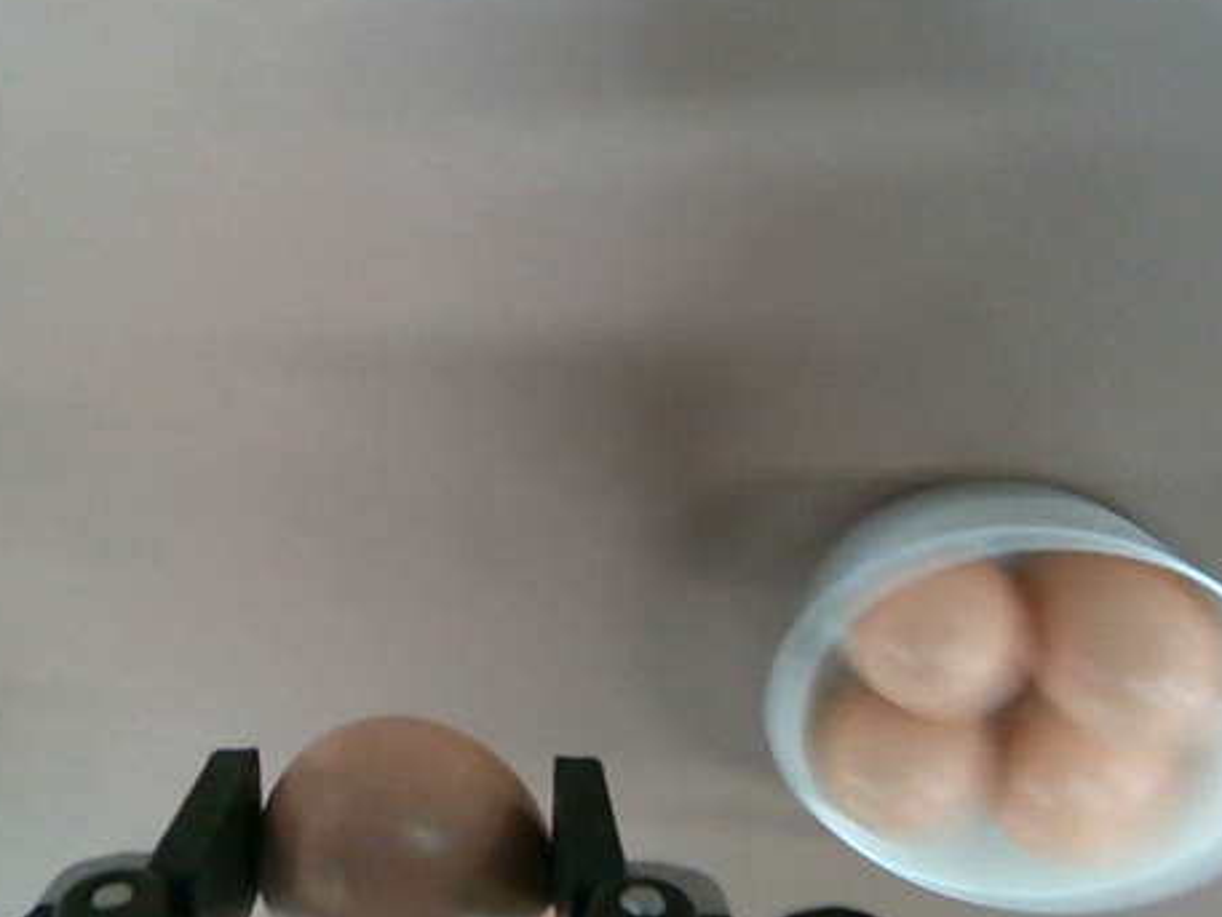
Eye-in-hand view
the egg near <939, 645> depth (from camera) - 10 in
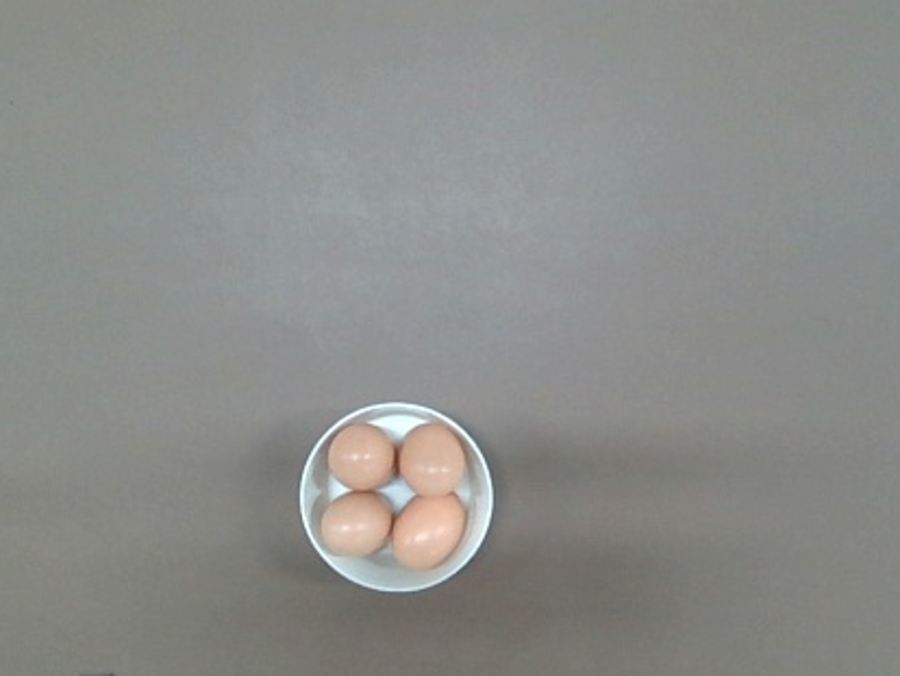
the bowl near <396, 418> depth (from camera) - 21 in
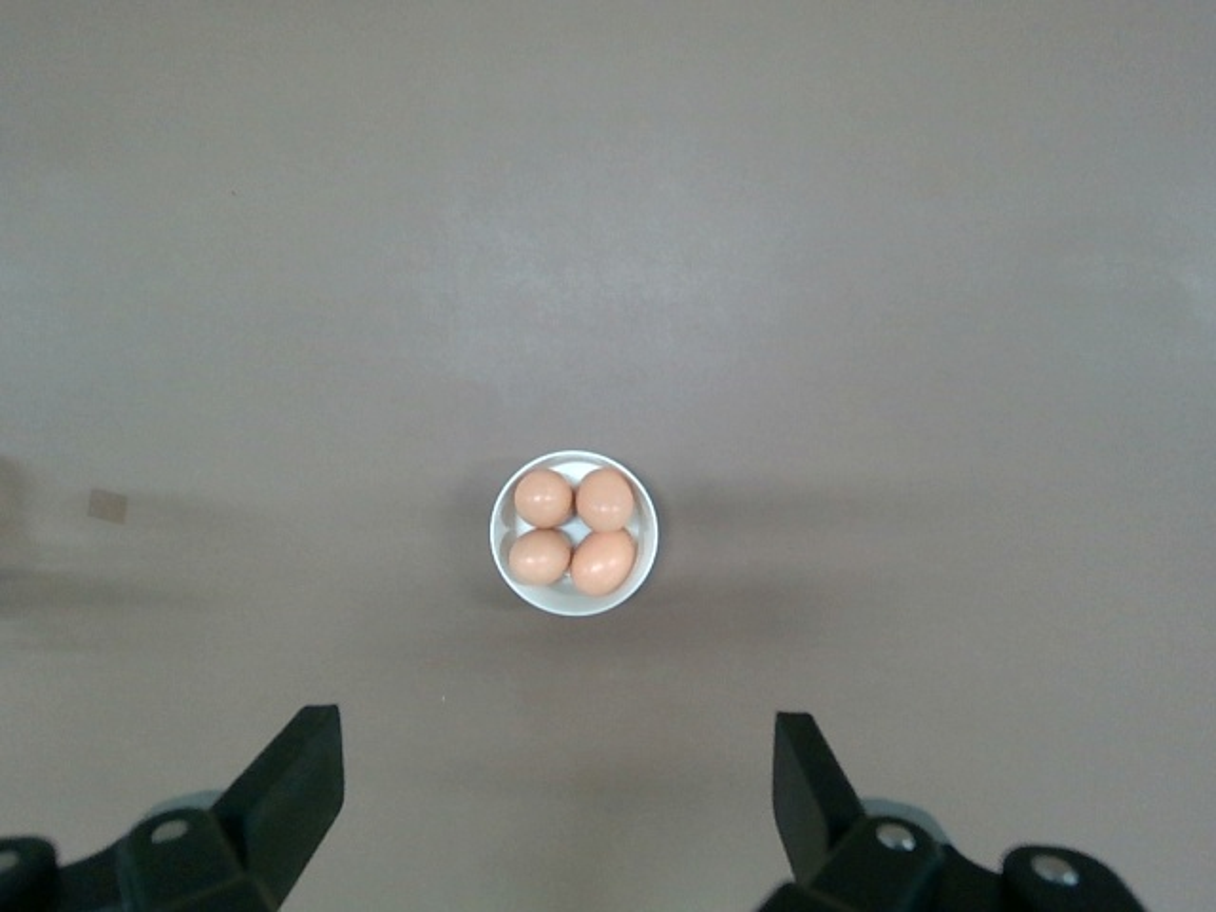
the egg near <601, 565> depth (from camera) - 20 in
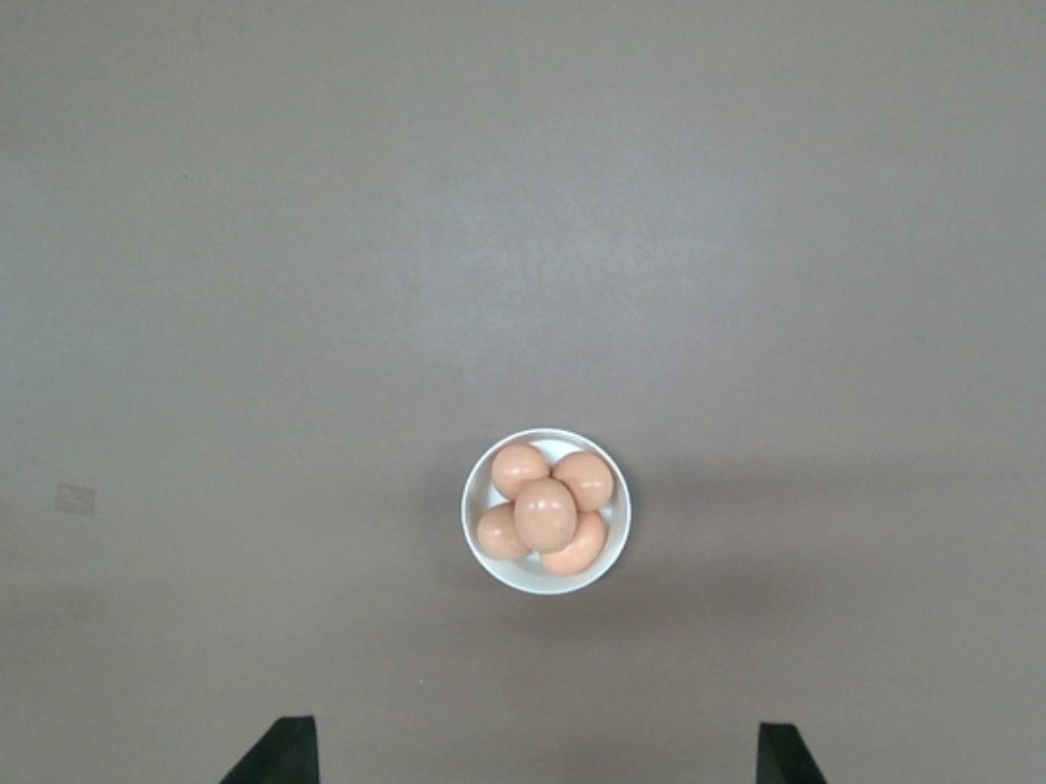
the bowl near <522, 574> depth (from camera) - 21 in
